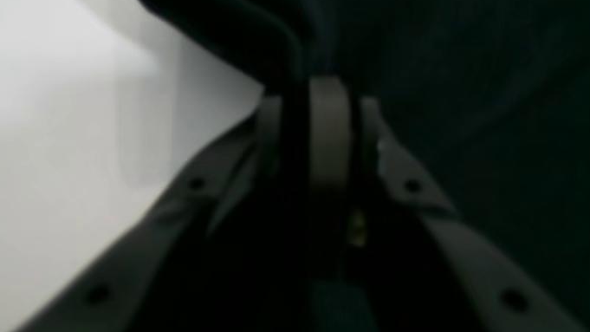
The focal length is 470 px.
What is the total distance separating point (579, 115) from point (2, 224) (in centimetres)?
17.7

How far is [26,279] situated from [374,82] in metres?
0.111

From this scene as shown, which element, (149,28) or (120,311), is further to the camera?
(149,28)

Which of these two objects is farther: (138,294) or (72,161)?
(72,161)

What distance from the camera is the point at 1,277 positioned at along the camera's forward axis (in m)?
0.127

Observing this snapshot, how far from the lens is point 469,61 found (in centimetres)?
14.6

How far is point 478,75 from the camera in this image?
0.147 metres

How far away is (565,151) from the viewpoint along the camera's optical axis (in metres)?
0.152

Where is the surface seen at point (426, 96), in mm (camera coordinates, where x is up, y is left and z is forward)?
(22, -41, 144)

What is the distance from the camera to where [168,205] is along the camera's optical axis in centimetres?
8.2

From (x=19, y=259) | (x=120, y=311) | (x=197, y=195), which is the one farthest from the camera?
(x=19, y=259)

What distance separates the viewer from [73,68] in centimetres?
13.6

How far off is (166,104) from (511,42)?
110mm

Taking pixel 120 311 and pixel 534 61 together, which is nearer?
pixel 120 311

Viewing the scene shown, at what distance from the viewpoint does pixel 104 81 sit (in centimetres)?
13.7

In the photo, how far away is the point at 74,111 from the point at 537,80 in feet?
0.470

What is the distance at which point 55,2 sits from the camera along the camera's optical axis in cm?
13.8

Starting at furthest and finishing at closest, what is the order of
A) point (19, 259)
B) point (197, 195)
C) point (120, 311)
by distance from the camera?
1. point (19, 259)
2. point (197, 195)
3. point (120, 311)

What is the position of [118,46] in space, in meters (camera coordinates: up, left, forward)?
(0.035, 0.052, 0.138)

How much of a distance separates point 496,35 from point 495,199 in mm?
52

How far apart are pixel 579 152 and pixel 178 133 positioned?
0.129 meters

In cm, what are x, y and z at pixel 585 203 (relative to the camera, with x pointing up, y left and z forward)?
(-1.2, -9.5, 15.2)

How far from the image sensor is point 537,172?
0.150 meters
